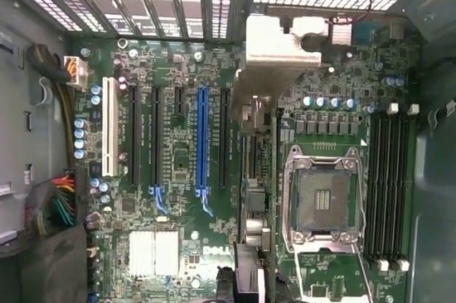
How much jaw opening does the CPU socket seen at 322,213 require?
7.8 cm
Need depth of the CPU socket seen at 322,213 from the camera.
31.2 cm
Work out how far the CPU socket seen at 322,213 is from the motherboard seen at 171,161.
15.0 cm
